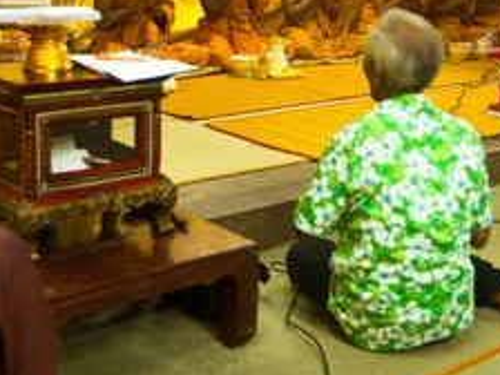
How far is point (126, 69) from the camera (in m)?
2.56
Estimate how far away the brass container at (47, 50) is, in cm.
250.4
